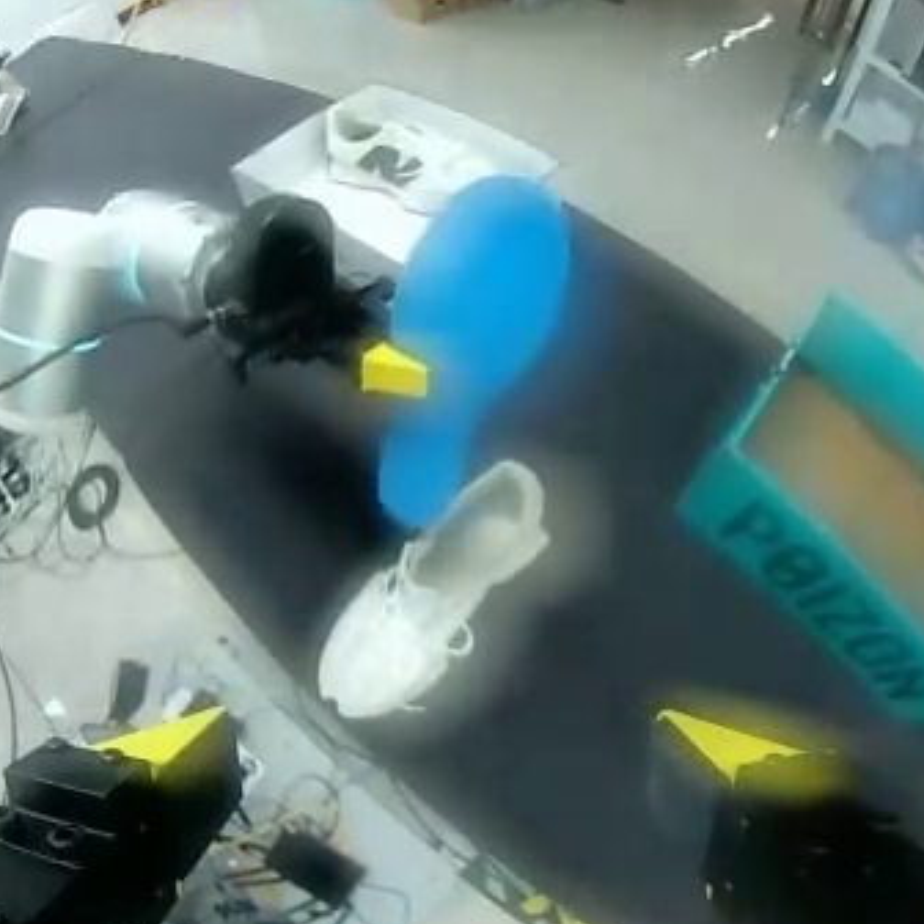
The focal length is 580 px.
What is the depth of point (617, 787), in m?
0.518
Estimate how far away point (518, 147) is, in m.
0.679
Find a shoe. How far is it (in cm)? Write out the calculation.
Position in the image: (400, 633)
Endpoints: (333, 703), (543, 493)
Apparent span = sqrt((543 - 333)^2 + (703 - 493)^2) = 297 px
True span ≈ 27.4 cm
Distance from the camera = focal length * true span / apparent span = 580 * 27.4 / 297 = 53.5 cm
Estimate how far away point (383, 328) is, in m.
0.366
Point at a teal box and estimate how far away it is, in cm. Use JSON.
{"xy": [889, 661], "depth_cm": 45.7}
